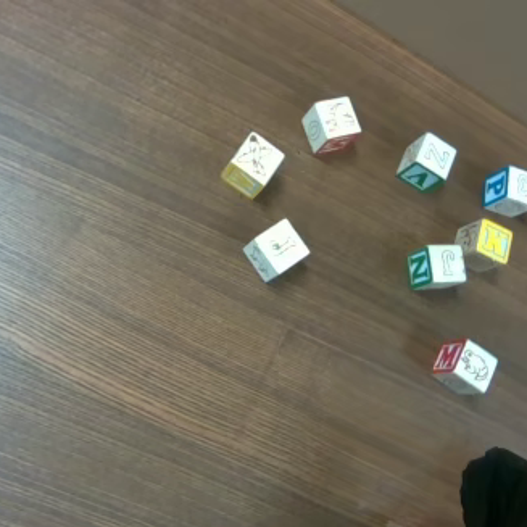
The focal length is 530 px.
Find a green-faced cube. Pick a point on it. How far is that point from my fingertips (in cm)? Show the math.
Where the fingertips would meet: at (222, 476), depth ≈ 9.5 cm
Green-faced cube: at (432, 263), depth ≈ 39.0 cm
Ahead = object depth - fingertip depth = 39.0 - 9.5 = 29.5 cm
Right of the fingertips ≈ 15.4 cm
Down from the fingertips ≈ -5.4 cm
Straight-line distance = √(ahead² + right² + down²) = √(29.5² + 15.4² + (-5.4)²) = 33.7 cm
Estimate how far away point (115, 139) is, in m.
0.376
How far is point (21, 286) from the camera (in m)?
0.339
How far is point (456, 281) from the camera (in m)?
0.392
